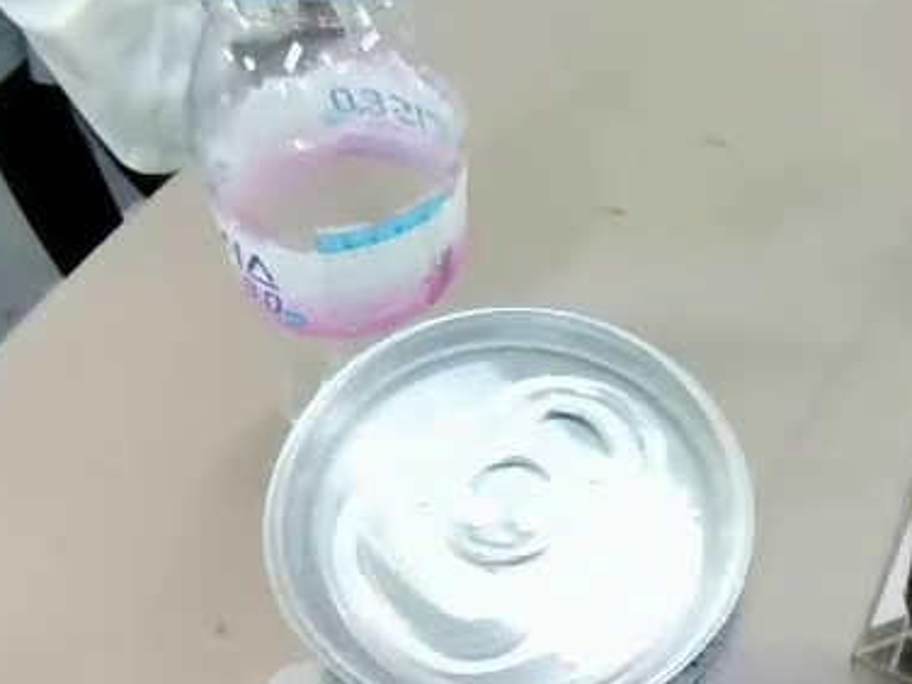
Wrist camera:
Planning a pinch grasp on the pink label near (335, 180): how wide is it (mm)? 50
How far back from the lens is the pink label near (335, 180) (mm)? 158
